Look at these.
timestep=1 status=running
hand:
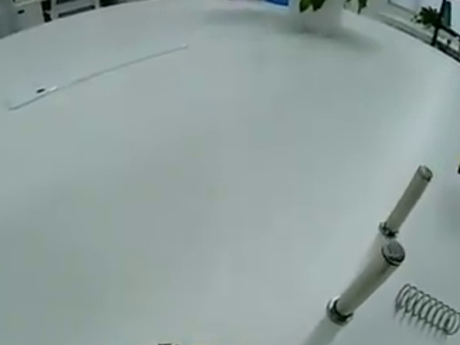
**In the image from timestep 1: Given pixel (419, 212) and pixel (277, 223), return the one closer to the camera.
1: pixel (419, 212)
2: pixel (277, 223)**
2

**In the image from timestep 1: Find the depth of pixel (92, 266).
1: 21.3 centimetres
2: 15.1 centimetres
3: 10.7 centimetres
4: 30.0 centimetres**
2

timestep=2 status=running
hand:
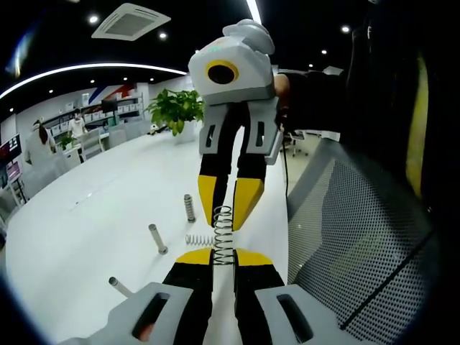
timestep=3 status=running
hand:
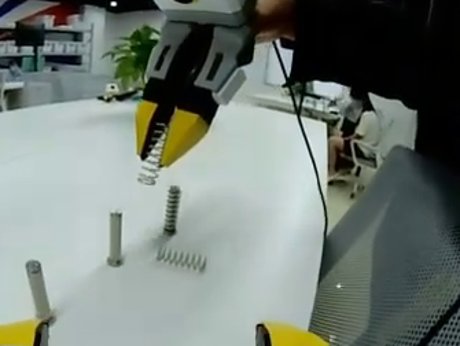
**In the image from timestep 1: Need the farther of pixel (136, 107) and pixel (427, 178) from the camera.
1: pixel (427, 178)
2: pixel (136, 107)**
2

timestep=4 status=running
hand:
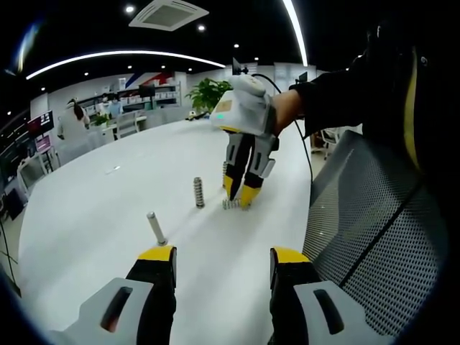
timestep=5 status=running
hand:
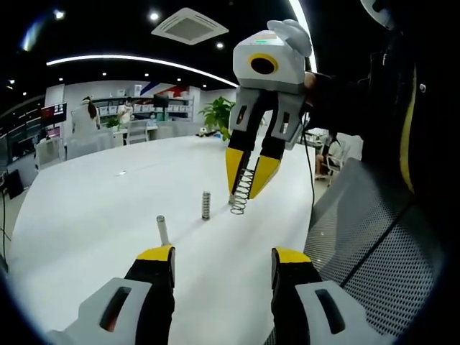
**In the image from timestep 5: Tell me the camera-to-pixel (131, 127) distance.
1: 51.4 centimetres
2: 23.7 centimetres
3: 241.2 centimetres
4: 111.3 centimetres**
3

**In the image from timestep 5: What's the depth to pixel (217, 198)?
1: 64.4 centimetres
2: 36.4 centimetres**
2

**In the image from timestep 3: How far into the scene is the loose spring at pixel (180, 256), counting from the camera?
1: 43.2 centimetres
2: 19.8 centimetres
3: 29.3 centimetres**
3

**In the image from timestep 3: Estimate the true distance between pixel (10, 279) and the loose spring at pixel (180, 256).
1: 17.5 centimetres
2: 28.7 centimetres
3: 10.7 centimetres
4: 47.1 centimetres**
1

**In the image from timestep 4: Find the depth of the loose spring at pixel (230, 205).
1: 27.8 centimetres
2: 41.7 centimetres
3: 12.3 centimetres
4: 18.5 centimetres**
1

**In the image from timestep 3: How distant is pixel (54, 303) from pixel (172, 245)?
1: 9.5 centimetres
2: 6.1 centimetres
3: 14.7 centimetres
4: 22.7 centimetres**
3

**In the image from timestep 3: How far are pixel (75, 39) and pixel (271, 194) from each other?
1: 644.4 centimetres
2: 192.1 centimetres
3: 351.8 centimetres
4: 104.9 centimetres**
1

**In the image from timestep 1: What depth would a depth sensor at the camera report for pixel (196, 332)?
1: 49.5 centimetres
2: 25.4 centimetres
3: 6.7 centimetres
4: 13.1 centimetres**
4

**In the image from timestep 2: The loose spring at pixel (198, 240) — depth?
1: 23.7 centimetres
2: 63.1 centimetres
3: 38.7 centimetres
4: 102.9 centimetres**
1

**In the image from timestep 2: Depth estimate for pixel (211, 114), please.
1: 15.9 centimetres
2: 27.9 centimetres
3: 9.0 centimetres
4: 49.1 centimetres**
1

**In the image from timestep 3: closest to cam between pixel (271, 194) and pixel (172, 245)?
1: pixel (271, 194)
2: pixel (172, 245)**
2

